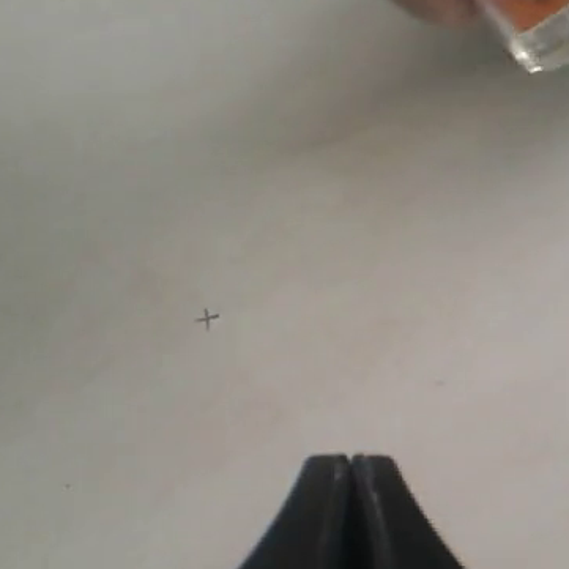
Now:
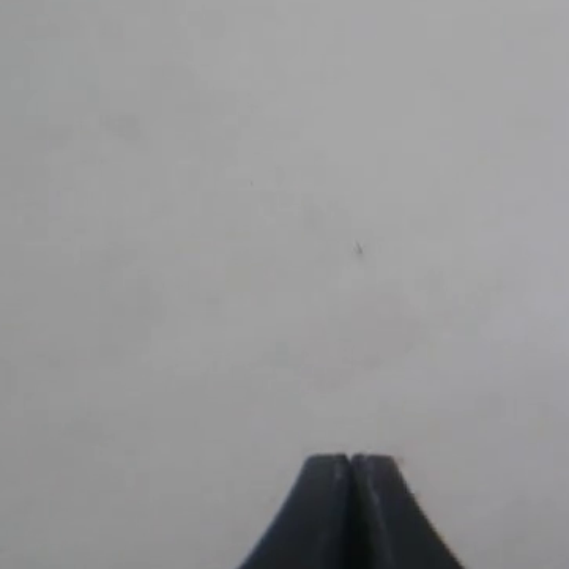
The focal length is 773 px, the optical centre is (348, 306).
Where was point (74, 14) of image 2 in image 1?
out of view
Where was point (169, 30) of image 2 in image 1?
out of view
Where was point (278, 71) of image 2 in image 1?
[109, 86]
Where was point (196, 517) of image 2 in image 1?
out of view
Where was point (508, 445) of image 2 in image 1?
hidden
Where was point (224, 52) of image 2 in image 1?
[37, 67]
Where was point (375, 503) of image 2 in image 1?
on the gripper
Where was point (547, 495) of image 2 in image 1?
out of view
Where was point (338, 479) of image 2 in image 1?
on the gripper
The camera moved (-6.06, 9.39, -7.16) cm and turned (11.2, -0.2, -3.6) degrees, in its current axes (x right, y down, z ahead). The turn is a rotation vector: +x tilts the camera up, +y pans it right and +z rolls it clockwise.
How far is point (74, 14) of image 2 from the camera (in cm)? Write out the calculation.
Same point in image 1: out of view, so can't triangulate
Depth ≈ 41.4 cm
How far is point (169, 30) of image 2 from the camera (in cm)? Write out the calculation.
Same point in image 1: out of view, so can't triangulate
Depth ≈ 42.2 cm
